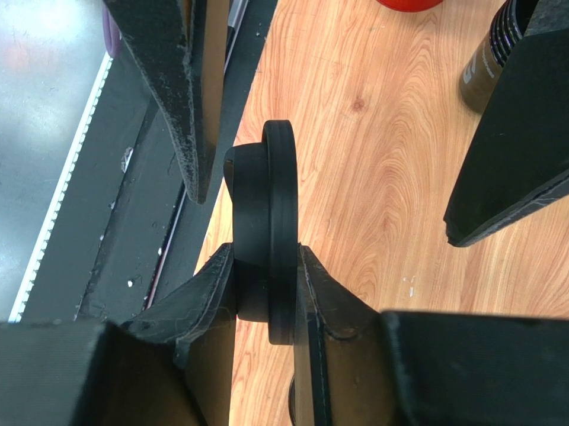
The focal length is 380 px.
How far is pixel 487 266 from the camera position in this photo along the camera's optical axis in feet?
1.267

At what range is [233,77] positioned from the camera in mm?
421

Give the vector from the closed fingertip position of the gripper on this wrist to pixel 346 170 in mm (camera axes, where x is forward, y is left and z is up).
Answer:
(250, -72, 60)

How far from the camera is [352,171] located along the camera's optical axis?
39.9 cm

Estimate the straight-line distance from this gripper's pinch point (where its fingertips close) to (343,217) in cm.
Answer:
25.2

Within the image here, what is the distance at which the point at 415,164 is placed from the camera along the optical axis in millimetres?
400

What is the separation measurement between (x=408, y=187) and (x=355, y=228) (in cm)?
6.9

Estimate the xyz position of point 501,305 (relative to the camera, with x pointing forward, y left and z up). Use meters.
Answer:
(0.381, -0.210, -0.089)

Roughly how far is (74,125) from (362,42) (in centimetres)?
32.5

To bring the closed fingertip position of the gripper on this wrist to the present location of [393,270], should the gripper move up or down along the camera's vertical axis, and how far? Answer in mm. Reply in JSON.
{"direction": "down", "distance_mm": 41}

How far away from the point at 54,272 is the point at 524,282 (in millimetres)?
468

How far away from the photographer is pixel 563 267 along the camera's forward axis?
38.7 cm

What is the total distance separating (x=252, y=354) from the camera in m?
0.372

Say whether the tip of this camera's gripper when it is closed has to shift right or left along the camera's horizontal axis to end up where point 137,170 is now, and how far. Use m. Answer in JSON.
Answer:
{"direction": "left", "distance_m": 0.145}

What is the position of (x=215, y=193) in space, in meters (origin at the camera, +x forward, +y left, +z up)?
(0.399, 0.073, 0.020)

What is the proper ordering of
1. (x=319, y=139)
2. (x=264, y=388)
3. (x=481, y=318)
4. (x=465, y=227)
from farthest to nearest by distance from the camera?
(x=319, y=139)
(x=264, y=388)
(x=465, y=227)
(x=481, y=318)

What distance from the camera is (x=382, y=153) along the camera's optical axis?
1.319ft

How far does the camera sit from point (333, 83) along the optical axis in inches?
16.23

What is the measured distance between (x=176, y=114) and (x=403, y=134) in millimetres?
357

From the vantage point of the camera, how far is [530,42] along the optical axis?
11.2 cm

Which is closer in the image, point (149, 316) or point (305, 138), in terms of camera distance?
point (149, 316)

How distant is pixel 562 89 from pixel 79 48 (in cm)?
46.0

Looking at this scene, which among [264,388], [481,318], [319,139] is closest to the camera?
[481,318]

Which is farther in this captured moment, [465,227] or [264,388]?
[264,388]

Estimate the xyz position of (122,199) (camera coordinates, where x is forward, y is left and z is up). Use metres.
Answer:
(0.389, 0.169, 0.015)

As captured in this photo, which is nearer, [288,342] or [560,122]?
[560,122]

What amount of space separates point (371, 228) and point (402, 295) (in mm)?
71
